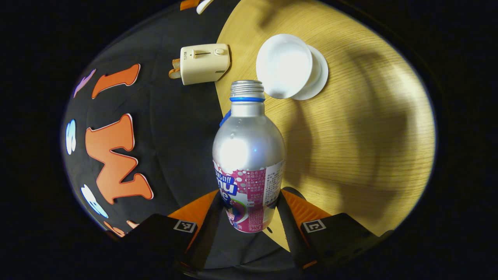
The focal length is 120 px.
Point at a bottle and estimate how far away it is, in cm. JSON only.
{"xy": [248, 145], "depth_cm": 8.2}
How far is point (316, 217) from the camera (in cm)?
7.1
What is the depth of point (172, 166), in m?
0.35
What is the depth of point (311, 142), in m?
0.16
